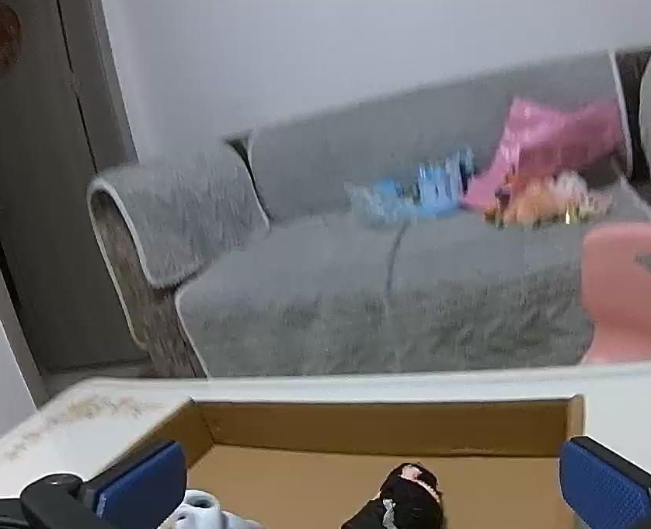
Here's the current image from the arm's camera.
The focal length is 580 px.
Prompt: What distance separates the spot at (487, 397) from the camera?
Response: 44.0 cm

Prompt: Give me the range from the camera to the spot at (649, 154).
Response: 111.2 cm

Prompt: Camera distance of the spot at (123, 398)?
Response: 64.3 cm

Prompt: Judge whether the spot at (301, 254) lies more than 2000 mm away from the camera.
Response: no

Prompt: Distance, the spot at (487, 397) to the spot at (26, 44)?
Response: 228.6 cm

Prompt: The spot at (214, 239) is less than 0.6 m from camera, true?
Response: no

